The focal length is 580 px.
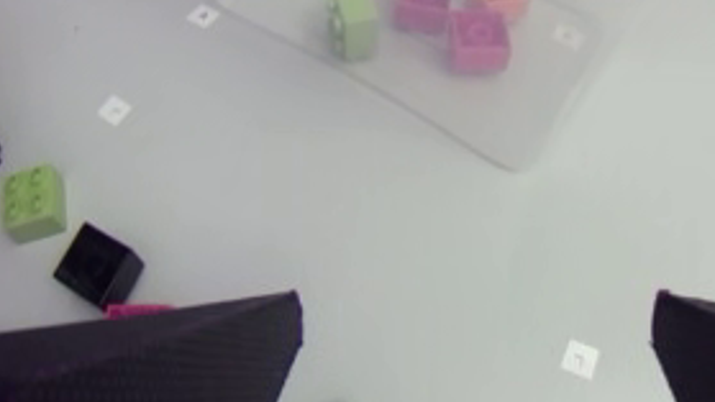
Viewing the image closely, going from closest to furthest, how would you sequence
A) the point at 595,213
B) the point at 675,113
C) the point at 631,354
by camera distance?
1. the point at 631,354
2. the point at 595,213
3. the point at 675,113

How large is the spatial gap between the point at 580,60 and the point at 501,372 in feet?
0.46

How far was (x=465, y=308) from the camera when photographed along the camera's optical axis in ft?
0.86

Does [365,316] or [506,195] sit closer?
[365,316]

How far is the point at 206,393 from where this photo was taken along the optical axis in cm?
7.6

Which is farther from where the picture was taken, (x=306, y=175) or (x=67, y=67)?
(x=67, y=67)

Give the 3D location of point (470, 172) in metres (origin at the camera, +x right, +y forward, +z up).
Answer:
(0.058, 0.298, 0.015)

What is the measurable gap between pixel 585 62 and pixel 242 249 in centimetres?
17.7

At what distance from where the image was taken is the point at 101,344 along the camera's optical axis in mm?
62

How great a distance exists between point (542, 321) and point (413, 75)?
13.5cm

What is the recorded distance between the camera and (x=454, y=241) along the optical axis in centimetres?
28.0

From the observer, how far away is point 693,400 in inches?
3.01

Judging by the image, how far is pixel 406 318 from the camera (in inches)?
10.31

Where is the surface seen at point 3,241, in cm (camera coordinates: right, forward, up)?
(-19.8, 27.9, -2.6)

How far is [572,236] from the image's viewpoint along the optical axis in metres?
0.28

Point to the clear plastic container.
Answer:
(570,49)

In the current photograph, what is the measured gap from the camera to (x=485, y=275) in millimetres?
271

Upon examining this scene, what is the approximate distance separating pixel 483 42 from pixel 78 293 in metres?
0.21
